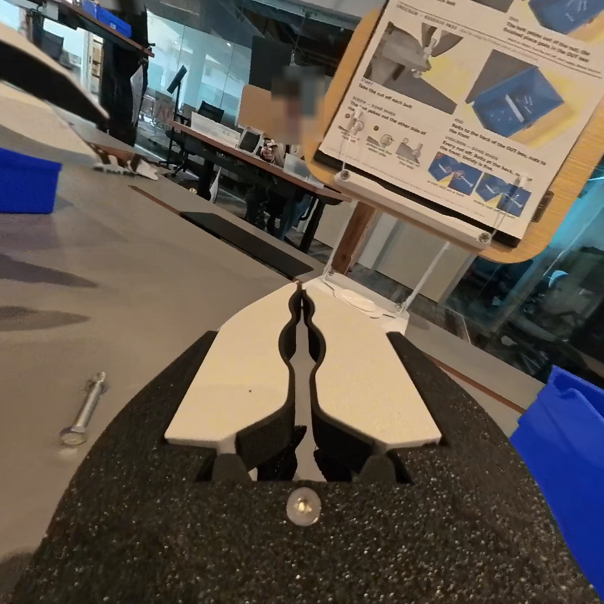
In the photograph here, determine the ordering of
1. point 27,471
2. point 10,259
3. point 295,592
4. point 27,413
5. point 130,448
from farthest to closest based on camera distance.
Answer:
point 10,259 > point 27,413 > point 27,471 > point 130,448 > point 295,592

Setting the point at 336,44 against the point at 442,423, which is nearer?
the point at 442,423

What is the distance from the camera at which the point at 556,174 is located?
352mm

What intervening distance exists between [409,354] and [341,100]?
0.42m

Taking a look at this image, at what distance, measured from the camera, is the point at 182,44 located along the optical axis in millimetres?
4349

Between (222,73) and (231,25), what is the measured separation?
54.9cm

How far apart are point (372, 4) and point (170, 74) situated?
3112mm

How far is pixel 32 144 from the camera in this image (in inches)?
4.40

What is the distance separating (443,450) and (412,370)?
0.02m

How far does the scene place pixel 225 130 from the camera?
2.07m

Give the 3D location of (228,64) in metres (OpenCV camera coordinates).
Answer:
(-1.023, -3.324, 4.143)

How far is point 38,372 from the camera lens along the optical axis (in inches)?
6.51

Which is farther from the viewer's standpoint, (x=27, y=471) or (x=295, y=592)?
(x=27, y=471)

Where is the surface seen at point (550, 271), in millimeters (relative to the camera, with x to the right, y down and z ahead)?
(2782, -324, 3183)

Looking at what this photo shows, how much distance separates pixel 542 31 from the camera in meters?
0.35

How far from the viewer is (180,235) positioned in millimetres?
435

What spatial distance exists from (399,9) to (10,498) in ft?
1.88

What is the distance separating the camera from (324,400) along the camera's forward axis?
0.233 feet

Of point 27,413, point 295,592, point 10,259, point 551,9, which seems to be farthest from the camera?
point 551,9

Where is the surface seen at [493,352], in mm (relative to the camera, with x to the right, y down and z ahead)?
(1762, 471, 2596)

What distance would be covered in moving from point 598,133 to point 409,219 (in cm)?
23.2

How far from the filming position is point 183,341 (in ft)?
0.77

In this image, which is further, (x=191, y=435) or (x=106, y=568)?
(x=191, y=435)
